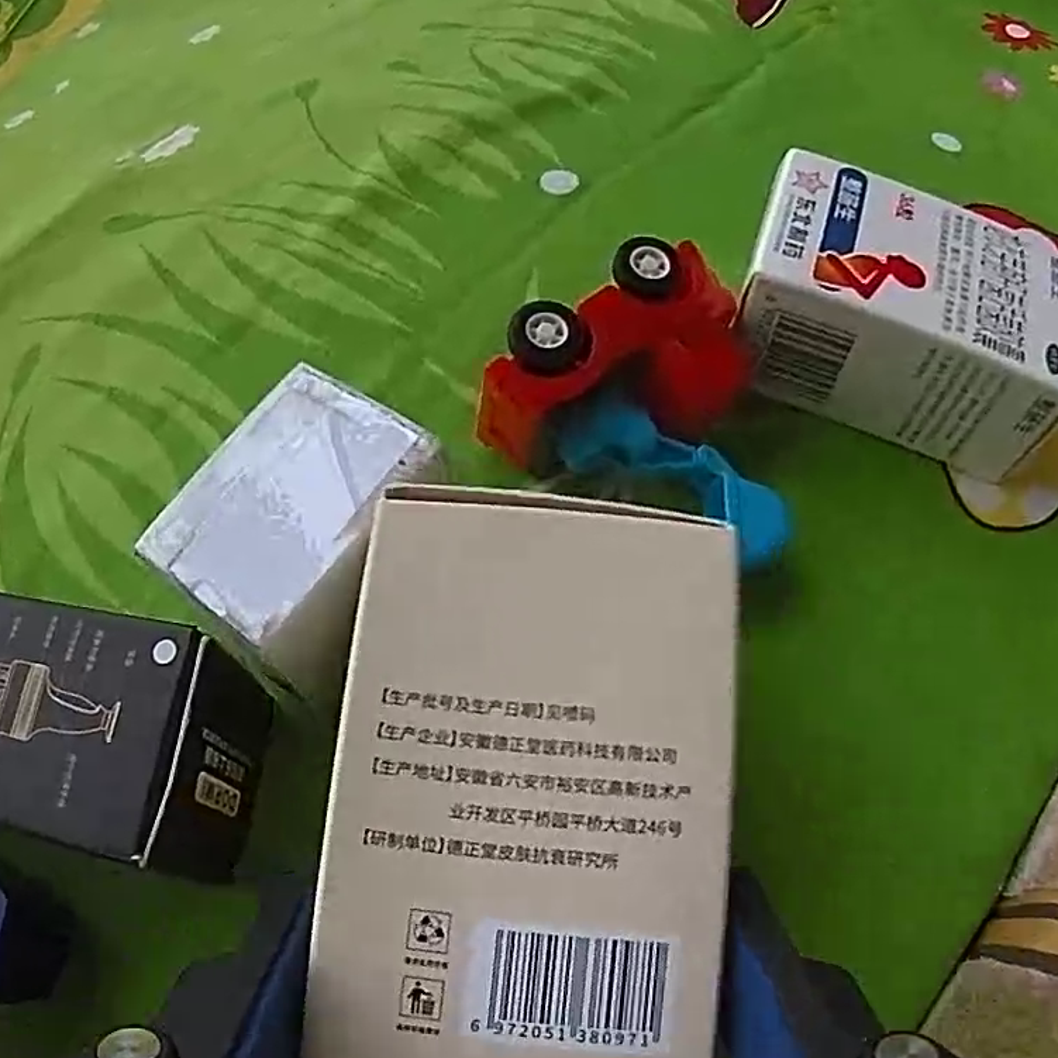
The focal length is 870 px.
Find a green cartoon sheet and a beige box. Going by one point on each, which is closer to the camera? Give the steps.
Green cartoon sheet: pixel (258, 34), depth ≈ 24.2 cm
Beige box: pixel (516, 950), depth ≈ 9.9 cm
Depths: 9.9 < 24.2
Closer to the camera: beige box
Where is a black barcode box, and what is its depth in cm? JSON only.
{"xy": [109, 734], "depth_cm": 12.4}
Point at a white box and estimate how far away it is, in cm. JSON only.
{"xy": [265, 530], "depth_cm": 13.1}
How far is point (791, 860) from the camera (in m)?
0.150
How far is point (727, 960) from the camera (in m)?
0.102
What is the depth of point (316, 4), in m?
0.246
